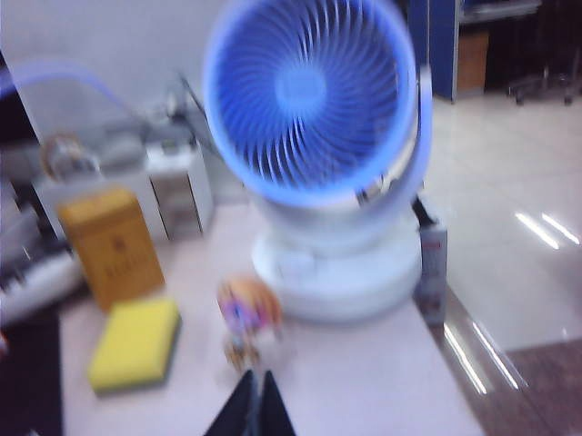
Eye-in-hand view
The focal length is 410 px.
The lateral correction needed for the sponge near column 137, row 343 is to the left.
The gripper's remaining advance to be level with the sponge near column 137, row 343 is 223 millimetres.
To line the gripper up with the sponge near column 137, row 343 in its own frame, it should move 155 millimetres to the left and 245 millimetres down.
